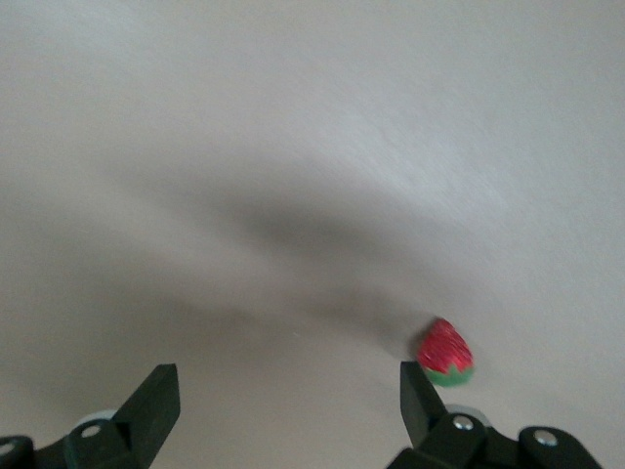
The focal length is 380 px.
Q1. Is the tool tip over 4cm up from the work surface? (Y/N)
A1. Y.

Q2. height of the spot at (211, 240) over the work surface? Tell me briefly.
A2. Its height is 0.0cm.

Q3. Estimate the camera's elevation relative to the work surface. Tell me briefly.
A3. The camera is at 23.3cm.

